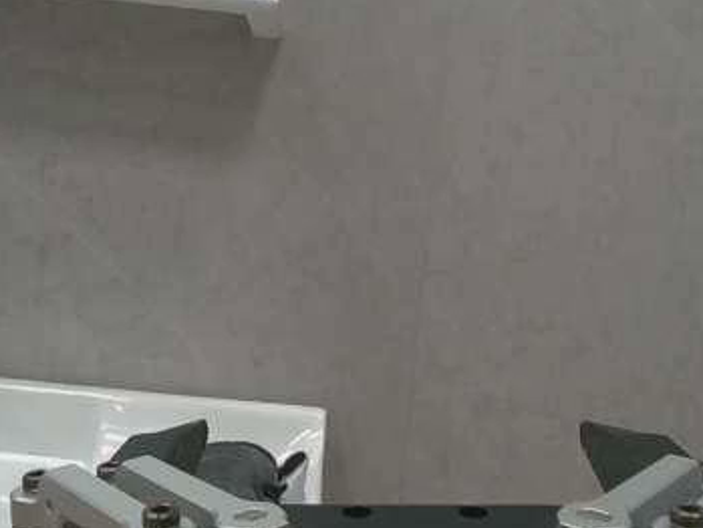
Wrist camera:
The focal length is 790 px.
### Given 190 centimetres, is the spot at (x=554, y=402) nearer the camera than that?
yes

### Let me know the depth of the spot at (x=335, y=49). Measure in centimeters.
roughly 78.3 centimetres

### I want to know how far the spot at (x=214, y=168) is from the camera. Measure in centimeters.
roughly 78.6 centimetres

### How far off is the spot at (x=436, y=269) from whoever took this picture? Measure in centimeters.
roughly 80.5 centimetres

